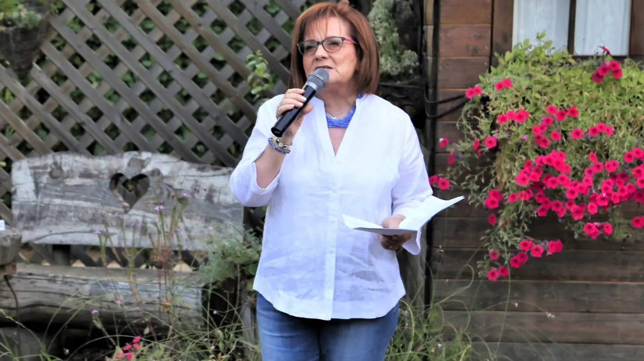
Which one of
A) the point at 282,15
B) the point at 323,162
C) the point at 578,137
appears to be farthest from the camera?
the point at 282,15

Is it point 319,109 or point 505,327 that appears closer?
point 319,109

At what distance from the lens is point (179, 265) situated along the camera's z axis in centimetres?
371

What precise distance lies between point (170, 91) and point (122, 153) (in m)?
0.41

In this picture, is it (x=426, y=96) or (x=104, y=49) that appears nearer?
(x=426, y=96)

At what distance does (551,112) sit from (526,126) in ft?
0.28

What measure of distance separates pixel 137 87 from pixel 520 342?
223 centimetres

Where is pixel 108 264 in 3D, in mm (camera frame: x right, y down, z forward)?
(-1170, 464, 4435)

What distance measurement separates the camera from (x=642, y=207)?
2834 mm

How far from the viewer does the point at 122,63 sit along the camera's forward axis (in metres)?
4.00

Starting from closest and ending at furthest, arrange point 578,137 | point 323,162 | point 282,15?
point 323,162 → point 578,137 → point 282,15

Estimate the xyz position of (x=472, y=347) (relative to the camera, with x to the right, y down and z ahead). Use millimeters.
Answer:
(517, 574, 2833)

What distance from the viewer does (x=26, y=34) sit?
155 inches

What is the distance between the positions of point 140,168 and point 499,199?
1.85 metres

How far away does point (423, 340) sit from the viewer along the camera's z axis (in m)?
2.76

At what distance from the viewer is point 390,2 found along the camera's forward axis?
3.33 meters

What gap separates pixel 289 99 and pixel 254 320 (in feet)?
6.17

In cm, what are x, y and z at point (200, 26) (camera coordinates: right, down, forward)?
(-59, -75, 396)

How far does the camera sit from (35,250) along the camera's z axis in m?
4.01

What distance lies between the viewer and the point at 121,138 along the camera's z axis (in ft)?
13.3

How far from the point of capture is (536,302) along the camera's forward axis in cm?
289

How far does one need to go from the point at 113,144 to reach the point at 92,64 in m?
0.41

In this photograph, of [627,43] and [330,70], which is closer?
[330,70]
